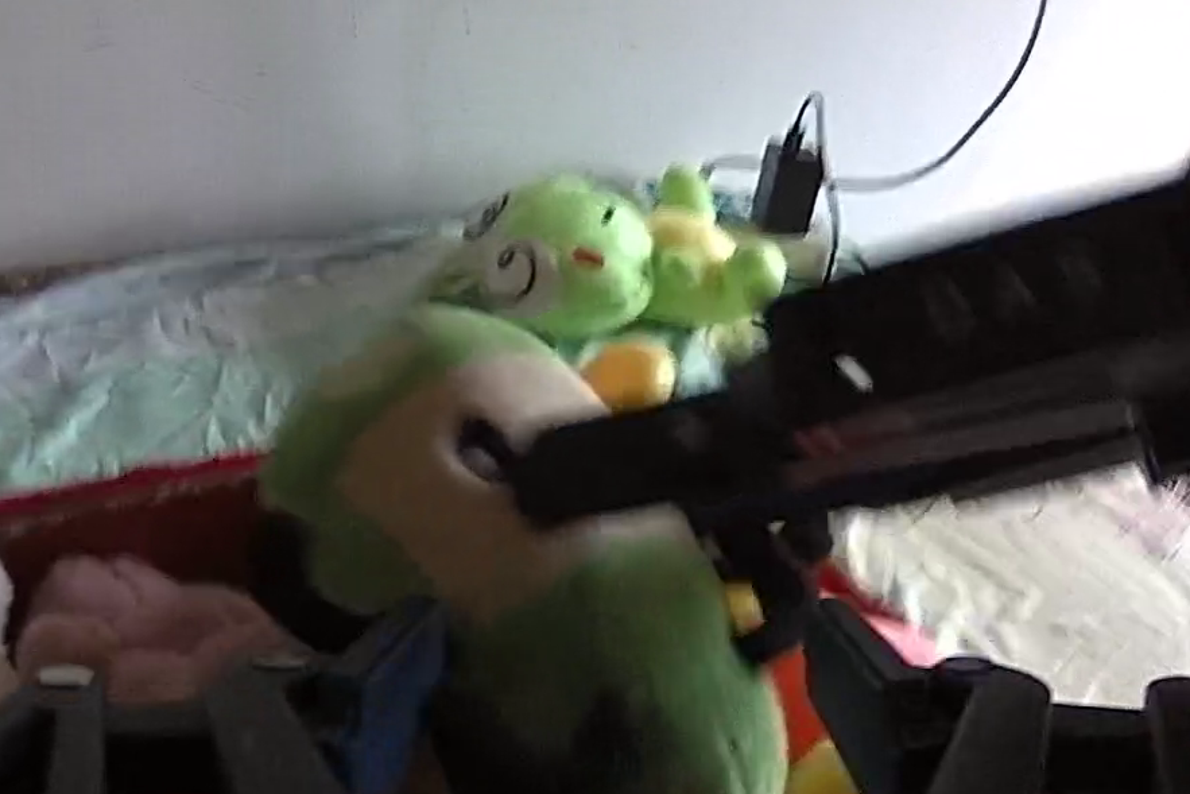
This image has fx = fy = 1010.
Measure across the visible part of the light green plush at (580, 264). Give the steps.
Real size ≈ 11.8 cm
Endpoints: (473, 224), (652, 291)
Size in pixels = sqrt((652 - 473)^2 + (291 - 224)^2) = 191 px
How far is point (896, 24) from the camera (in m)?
0.866
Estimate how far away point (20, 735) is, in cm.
7.8
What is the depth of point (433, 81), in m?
0.651
